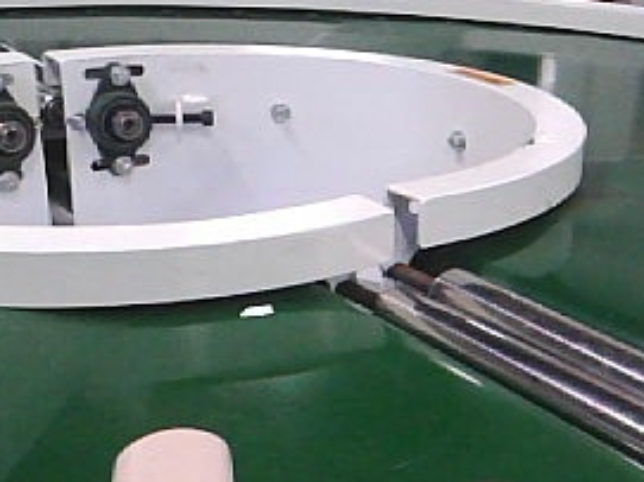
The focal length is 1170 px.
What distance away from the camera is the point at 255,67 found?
1175 mm

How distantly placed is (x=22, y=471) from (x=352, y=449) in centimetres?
13.4

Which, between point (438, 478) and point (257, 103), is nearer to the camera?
point (438, 478)

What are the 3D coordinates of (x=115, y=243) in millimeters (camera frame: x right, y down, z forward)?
(-108, 2, 636)

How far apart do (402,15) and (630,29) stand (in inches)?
13.28

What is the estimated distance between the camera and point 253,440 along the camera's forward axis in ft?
1.680

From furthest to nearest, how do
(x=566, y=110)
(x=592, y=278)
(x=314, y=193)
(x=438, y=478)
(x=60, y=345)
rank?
1. (x=314, y=193)
2. (x=566, y=110)
3. (x=592, y=278)
4. (x=60, y=345)
5. (x=438, y=478)

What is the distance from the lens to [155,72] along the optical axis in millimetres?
1163

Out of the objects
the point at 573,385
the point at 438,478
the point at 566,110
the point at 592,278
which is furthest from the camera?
the point at 566,110

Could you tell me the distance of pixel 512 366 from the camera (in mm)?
577

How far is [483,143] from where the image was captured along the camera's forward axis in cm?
103.4

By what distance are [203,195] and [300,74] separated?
0.512 feet

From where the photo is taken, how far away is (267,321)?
633mm

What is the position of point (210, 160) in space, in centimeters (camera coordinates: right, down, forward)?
(-11.0, -8.0, 118.7)

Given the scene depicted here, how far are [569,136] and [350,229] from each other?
0.852ft

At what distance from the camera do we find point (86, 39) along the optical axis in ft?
4.841

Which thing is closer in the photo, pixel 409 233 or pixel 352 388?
pixel 352 388

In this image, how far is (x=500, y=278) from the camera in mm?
706

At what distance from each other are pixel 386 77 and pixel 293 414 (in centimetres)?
64.7

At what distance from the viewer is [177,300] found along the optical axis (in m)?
0.639

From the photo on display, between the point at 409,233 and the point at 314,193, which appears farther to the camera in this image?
the point at 314,193

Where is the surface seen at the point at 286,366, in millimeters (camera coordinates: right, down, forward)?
(-17, 62, 580)

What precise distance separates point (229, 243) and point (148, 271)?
0.045 meters
